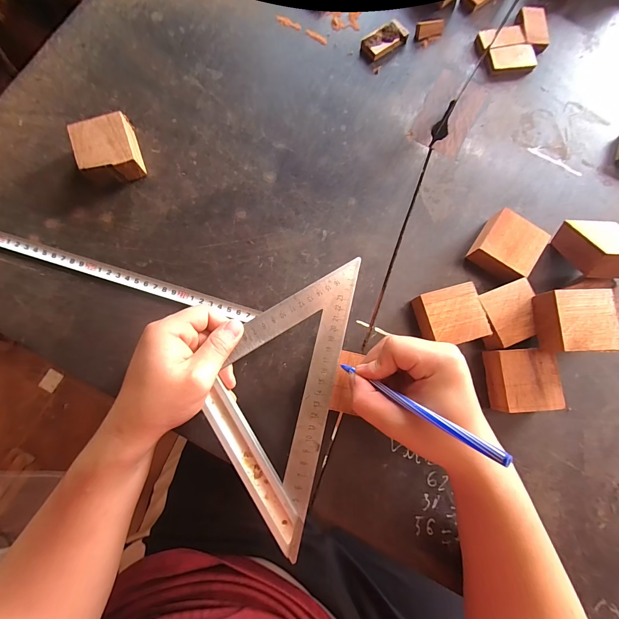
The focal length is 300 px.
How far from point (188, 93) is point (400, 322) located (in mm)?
356

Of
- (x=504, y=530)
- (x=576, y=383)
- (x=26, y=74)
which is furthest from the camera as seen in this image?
(x=26, y=74)

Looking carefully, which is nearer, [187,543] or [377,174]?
[377,174]

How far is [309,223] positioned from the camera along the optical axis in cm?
33.1

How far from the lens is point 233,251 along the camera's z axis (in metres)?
0.323

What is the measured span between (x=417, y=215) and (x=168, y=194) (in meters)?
0.275

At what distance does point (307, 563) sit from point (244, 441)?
0.866 ft

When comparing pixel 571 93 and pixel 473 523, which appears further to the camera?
pixel 571 93

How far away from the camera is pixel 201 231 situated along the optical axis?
32.5cm

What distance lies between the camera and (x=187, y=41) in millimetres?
363

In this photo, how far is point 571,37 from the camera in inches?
15.25

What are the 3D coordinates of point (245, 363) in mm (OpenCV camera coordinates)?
(-64, 54, 304)

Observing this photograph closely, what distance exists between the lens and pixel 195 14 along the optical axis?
0.369 metres

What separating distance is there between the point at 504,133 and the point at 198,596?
0.627 meters

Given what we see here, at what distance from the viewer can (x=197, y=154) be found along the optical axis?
13.37 inches

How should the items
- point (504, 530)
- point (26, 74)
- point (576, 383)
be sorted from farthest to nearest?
point (26, 74) → point (576, 383) → point (504, 530)

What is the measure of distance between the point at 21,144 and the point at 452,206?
0.481 metres

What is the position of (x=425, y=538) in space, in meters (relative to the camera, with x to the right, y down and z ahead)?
(0.108, 0.214, 0.283)

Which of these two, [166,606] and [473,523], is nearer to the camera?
[473,523]

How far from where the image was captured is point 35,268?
0.309m

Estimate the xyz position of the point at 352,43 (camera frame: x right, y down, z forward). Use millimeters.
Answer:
(53, -326, 371)

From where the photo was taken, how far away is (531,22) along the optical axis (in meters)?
0.379

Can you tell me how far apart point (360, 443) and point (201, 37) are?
497mm
